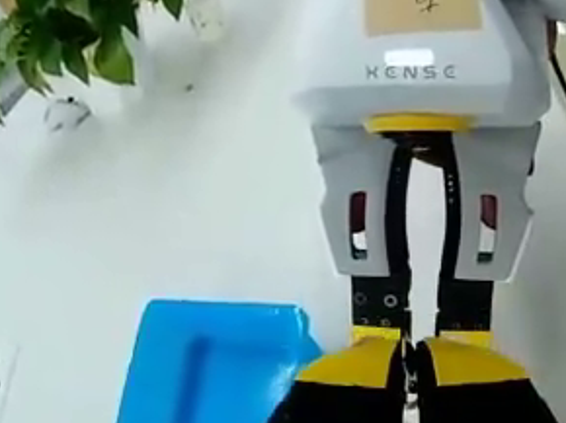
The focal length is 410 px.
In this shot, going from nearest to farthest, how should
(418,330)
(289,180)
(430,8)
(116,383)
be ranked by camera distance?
(430,8), (418,330), (116,383), (289,180)

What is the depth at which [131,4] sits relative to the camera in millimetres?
507

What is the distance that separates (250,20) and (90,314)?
0.585m

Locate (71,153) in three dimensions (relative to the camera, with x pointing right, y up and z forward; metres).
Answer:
(-0.350, 0.077, 0.602)

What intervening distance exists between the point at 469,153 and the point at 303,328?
0.475 feet

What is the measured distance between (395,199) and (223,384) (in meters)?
0.199

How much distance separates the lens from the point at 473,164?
0.134 meters

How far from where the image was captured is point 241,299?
0.324m

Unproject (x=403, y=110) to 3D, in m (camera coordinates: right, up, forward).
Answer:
(0.025, 0.022, 0.084)

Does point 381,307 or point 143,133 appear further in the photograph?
point 143,133

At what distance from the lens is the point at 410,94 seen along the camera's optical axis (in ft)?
0.261

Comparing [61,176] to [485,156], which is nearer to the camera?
[485,156]

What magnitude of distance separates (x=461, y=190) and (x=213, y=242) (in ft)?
0.883

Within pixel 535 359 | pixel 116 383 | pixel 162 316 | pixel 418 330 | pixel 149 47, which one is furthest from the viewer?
pixel 149 47

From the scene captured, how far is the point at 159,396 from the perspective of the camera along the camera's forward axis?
0.860 ft

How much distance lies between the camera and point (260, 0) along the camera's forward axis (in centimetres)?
78.1

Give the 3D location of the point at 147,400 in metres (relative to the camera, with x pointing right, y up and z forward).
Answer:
(-0.100, -0.128, 0.252)

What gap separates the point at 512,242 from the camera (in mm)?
136

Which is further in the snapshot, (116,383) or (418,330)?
(116,383)

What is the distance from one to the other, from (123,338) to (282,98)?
326 millimetres

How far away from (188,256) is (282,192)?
0.350ft

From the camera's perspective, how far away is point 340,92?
85mm

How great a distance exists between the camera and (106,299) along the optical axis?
37.3cm
